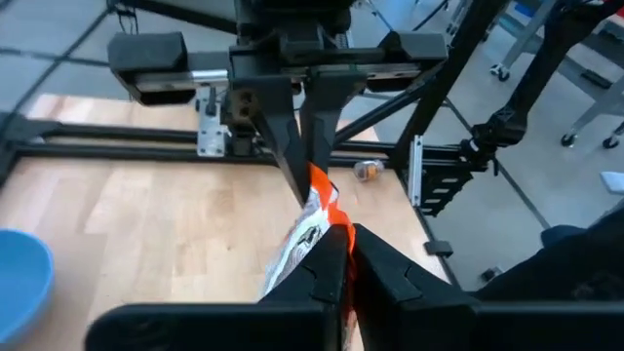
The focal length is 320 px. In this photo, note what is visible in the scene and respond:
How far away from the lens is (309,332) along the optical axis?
0.035 metres

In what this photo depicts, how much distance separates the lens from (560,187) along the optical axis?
97.89 inches

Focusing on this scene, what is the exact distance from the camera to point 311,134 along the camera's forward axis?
0.589 ft

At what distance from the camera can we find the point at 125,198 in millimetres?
521

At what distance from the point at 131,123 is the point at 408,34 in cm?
62.4

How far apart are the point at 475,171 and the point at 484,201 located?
1.490 m

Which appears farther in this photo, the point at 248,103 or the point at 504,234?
the point at 504,234

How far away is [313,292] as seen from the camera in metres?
0.062

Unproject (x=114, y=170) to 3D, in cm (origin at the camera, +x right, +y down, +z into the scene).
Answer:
(-35.2, -1.5, 55.3)

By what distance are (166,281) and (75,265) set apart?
12.2 centimetres

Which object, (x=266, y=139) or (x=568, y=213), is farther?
(x=568, y=213)

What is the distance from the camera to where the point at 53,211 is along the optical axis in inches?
18.67

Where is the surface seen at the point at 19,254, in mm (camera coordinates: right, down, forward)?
(-359, 93, 380)

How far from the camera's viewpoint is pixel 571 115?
3.525m

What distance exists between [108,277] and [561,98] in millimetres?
4822

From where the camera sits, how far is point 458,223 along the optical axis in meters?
1.924

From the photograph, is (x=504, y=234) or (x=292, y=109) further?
(x=504, y=234)
